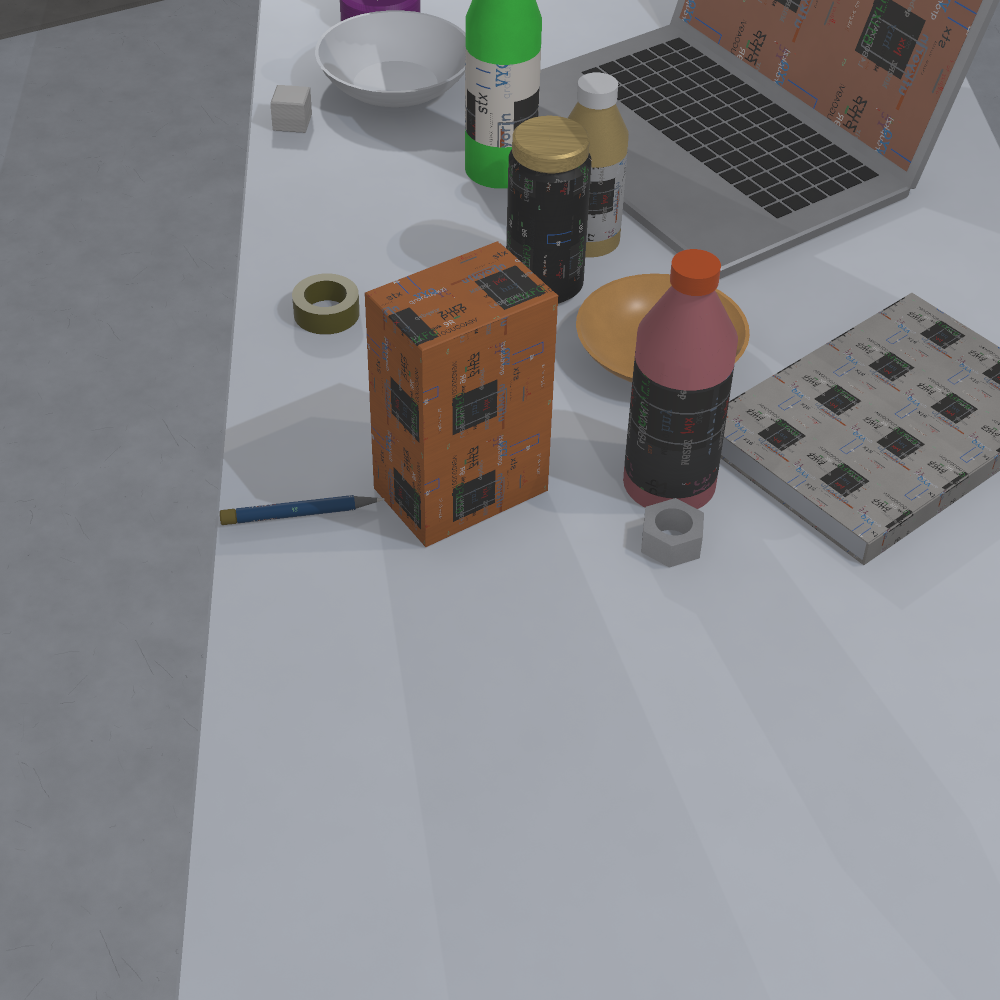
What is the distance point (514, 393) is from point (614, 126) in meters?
0.303

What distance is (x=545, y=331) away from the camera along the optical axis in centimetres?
105.4

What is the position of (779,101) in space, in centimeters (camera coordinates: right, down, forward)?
(24.4, -34.8, 149.1)

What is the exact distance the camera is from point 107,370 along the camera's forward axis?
2338 millimetres

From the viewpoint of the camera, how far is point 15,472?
219.3cm

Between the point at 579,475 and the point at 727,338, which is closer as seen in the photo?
the point at 727,338

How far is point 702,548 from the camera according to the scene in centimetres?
112.3

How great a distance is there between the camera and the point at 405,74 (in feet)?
5.007

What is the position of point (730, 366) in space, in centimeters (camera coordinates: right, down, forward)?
(14.5, -8.4, 107.3)

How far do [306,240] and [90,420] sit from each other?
996mm

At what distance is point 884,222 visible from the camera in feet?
4.548

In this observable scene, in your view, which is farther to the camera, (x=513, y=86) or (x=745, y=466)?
(x=513, y=86)

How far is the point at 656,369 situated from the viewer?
3.494 feet

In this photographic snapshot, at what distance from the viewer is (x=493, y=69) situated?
1.333 meters

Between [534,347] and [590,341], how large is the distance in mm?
196

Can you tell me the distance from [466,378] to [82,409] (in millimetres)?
1355

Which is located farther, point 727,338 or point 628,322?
point 628,322
